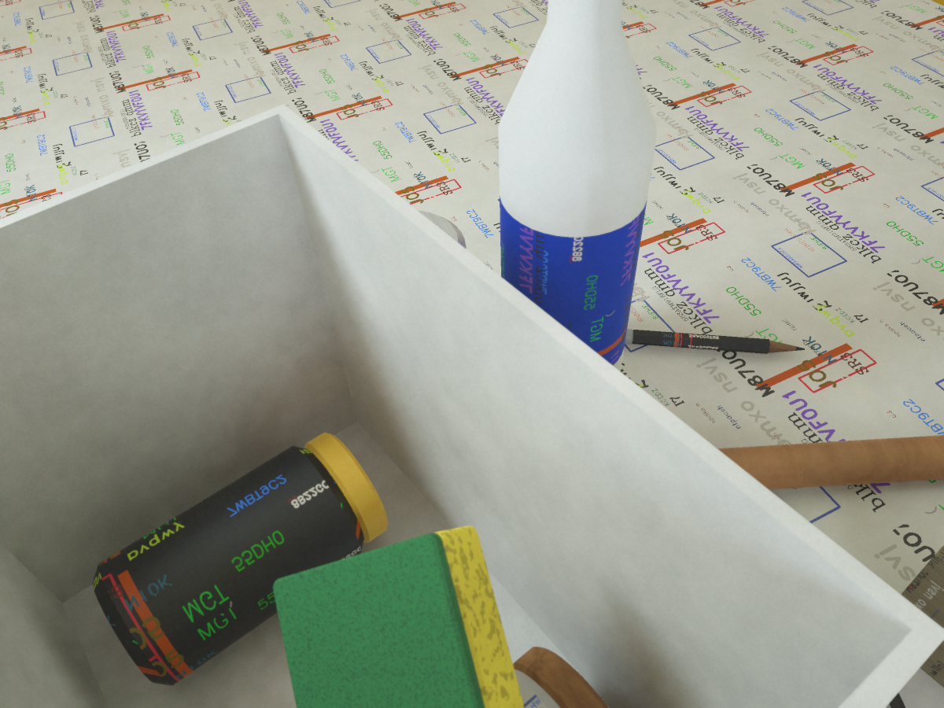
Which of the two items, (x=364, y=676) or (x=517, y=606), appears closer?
(x=364, y=676)

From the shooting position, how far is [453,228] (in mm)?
425

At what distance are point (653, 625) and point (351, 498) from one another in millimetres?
167

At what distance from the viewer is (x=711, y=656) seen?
0.833 ft

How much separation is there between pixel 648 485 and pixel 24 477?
0.937 ft

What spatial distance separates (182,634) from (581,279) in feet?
0.83

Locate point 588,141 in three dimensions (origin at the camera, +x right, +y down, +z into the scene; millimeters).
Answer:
(51, -94, 339)

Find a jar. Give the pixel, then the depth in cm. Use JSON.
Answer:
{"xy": [235, 556], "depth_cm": 35.8}

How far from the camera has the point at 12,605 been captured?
322 millimetres

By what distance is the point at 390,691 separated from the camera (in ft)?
0.78

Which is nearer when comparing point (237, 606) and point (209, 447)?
point (237, 606)

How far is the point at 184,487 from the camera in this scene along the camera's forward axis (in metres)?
0.42

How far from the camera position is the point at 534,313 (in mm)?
240

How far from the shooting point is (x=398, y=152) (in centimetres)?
69.4

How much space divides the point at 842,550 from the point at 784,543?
0.01 metres

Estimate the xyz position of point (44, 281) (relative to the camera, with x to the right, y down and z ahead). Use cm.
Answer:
(-16.9, -2.9, 30.4)

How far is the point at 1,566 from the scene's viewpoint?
1.119 feet

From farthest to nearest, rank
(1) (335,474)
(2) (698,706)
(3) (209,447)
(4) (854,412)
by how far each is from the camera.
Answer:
1. (4) (854,412)
2. (3) (209,447)
3. (1) (335,474)
4. (2) (698,706)
